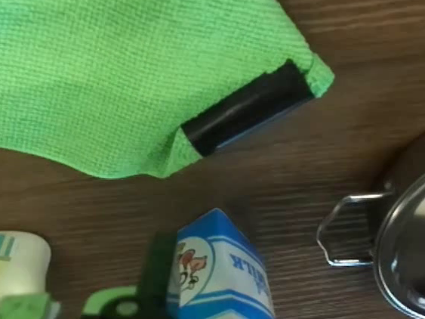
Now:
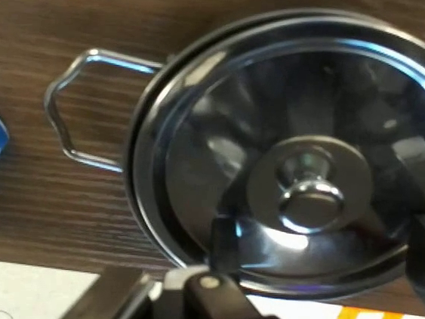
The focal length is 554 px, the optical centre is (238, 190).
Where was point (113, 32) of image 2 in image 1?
[333, 174]
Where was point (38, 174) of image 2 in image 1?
[278, 277]
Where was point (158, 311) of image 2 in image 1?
on the gripper
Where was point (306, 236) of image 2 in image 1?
out of view
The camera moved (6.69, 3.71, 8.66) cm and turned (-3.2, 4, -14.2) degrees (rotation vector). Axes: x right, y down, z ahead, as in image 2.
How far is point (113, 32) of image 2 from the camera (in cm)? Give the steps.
In image 1: (333, 174)
Lens distortion: small
With the camera's turn undone = (333, 174) rotated by (3.2, -4, 14.2) degrees = (299, 162)
Parallax in x = 299 − 113 = 186 px
Pixels from centre = 299 − 238 = 61 px
Depth = (focal length × move right − pixels from centre × move ahead) ÷ parallax = (554 × 6.69 − 61 × 8.66) ÷ 186 = (3706.26 − 528.26) ÷ 186 = 3178 ÷ 186 = 17.1 cm
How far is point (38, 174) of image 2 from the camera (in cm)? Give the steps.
In image 1: (278, 277)
Lens distortion: small
With the camera's turn undone = (278, 277) rotated by (3.2, -4, 14.2) degrees = (221, 248)
Parallax in x = 221 − 38 = 183 px
Pixels from centre = 221 − 238 = -17 px
Depth = (focal length × move right − pixels from centre × move ahead) ÷ parallax = (554 × 6.69 − (-17) × 8.66) ÷ 183 = (3706.26 − (-147.22)) ÷ 183 = 3853.48 ÷ 183 = 21.1 cm
